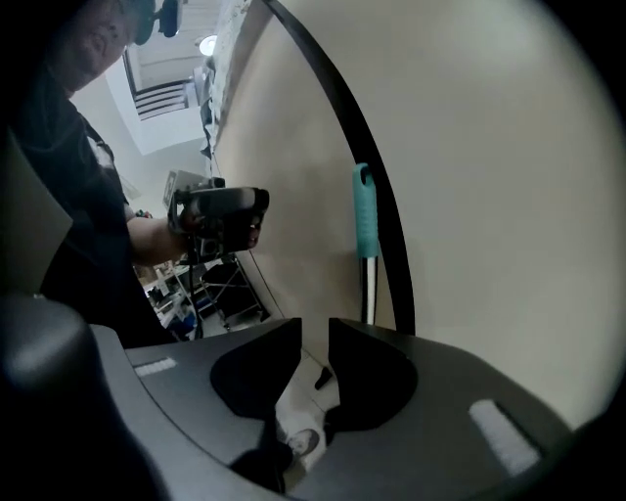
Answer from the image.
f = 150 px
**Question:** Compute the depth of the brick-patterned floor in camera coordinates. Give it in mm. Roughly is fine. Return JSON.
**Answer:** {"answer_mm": null}

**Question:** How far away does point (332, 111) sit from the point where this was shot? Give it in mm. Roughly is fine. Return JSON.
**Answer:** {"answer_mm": 132}

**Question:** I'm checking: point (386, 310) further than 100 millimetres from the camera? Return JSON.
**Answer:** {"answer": true}

